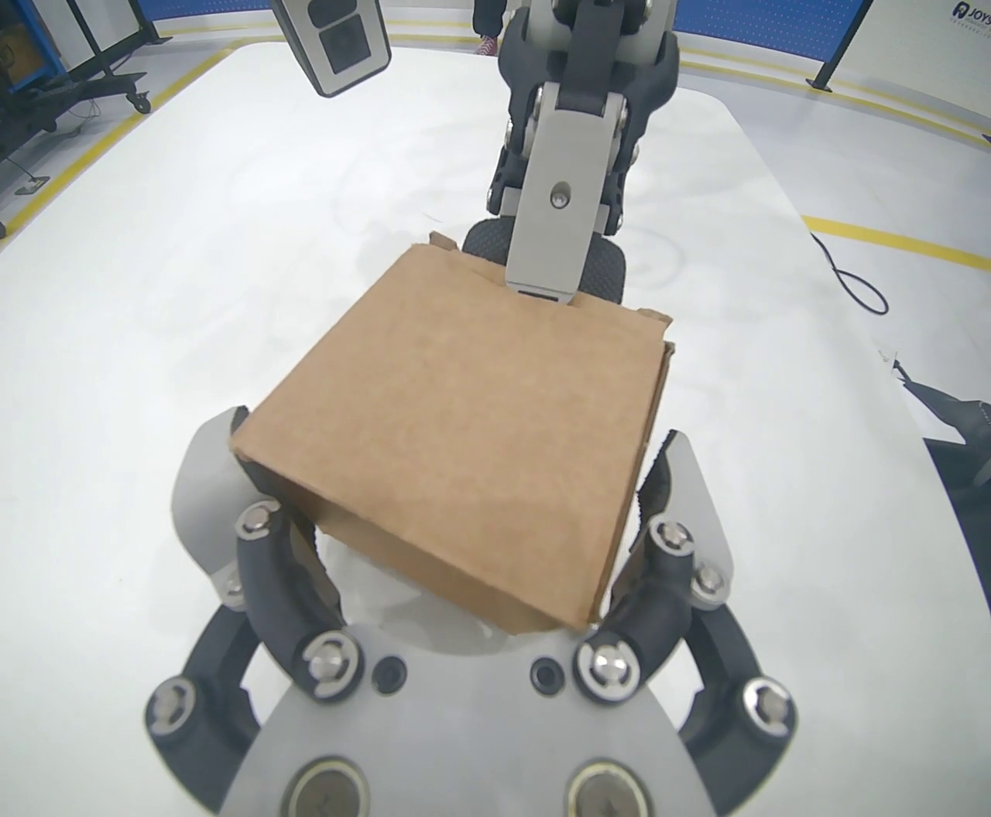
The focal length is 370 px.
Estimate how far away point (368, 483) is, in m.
0.077
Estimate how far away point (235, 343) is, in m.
0.195
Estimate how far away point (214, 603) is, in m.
0.135
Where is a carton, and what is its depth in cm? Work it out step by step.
Pixel: (481, 365)
Opposite edges: (292, 370), (634, 490)
Apparent size = √((634 − 292)² + (490 − 370)²) = 362 px
True size ≈ 8.6 cm
Distance from the camera = focal length × true size ÷ apparent size = 370 × 8.6 ÷ 362 = 8.8 cm
